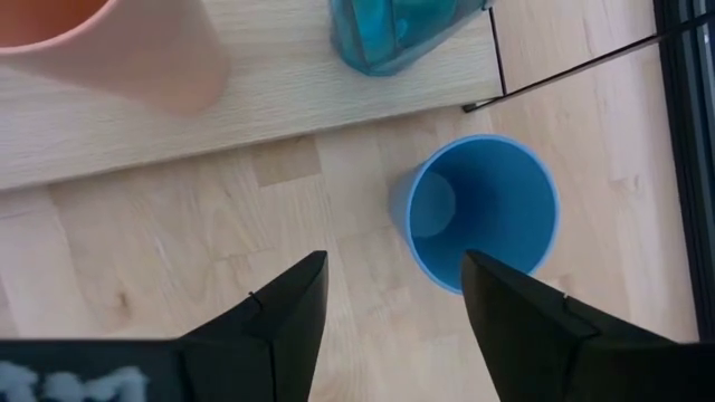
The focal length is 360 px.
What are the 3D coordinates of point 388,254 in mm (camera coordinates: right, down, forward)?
(23, 40, 284)

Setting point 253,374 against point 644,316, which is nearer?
point 253,374

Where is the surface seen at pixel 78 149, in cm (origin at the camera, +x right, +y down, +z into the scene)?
(-16.6, -3.2, 21.2)

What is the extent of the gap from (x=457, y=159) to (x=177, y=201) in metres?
0.20

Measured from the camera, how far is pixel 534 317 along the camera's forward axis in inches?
2.69

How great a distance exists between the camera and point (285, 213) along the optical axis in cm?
27.2

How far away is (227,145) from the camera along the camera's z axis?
22.2 cm

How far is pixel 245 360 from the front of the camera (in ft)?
0.16

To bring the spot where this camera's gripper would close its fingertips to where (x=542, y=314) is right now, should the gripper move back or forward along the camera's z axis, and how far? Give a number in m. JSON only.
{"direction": "back", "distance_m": 0.043}

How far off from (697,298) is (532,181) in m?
0.26

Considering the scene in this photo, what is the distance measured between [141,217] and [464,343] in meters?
0.27

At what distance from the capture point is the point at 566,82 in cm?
29.4

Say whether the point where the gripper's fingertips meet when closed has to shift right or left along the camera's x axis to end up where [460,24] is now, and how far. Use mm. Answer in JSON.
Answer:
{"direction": "right", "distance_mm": 31}

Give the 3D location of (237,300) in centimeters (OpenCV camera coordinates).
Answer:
(-9.1, 7.4, 27.2)

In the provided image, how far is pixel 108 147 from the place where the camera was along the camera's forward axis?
21.4 centimetres

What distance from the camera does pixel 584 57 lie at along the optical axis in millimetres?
294

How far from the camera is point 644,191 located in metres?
0.31

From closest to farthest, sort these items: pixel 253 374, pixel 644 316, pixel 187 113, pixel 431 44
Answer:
pixel 253 374 → pixel 431 44 → pixel 187 113 → pixel 644 316

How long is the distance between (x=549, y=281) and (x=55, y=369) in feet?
1.09

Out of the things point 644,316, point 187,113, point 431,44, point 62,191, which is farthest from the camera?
point 644,316

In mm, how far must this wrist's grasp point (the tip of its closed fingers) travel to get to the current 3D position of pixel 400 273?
182

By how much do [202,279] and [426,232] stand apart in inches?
6.83

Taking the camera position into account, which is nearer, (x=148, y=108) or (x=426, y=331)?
(x=148, y=108)

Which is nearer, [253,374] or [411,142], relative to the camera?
[253,374]

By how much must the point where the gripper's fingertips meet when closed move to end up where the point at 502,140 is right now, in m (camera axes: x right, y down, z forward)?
(0.060, -0.050, 0.067)

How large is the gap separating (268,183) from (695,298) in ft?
1.26

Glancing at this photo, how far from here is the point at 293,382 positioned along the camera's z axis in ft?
0.23
